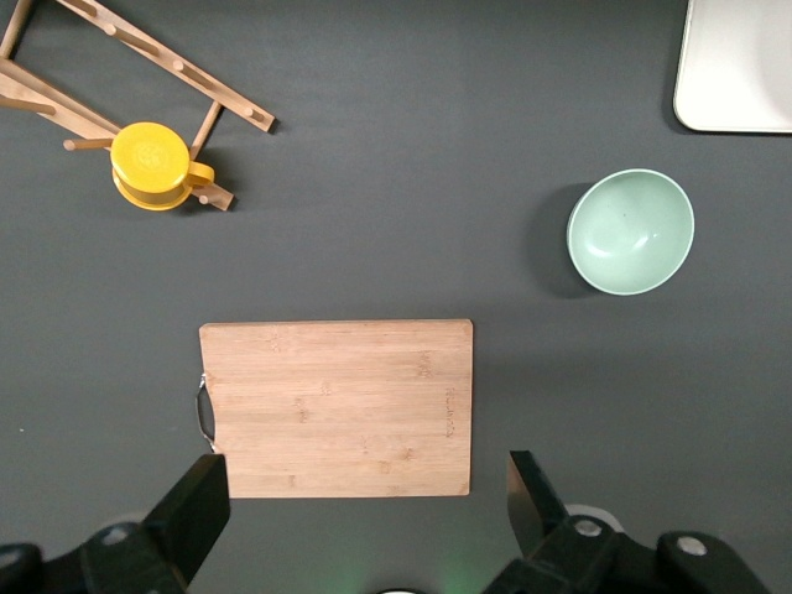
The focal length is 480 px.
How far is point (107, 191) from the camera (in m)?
0.553
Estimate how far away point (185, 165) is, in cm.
45.6
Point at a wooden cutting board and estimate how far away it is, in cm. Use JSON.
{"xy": [331, 408], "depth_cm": 60.2}
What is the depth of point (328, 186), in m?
0.551
